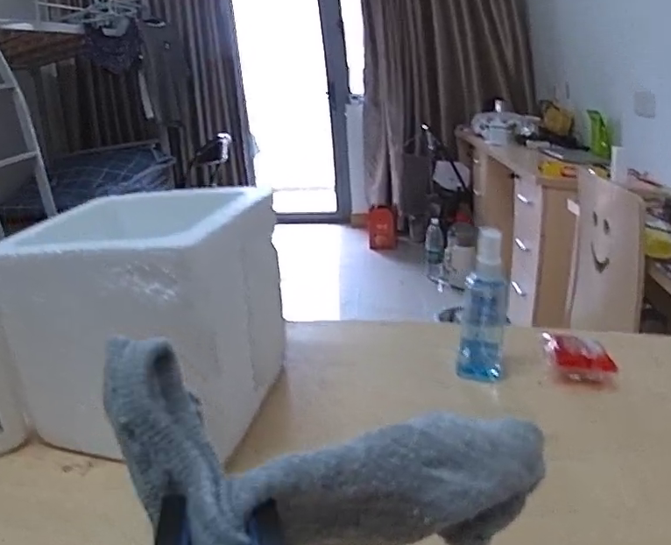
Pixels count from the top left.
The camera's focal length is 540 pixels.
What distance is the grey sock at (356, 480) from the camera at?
I'd estimate 0.12 m.

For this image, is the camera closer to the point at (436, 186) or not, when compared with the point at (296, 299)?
no

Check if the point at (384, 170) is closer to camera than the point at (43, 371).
no

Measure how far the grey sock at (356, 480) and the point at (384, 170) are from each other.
Around 3.61 m, point to point.

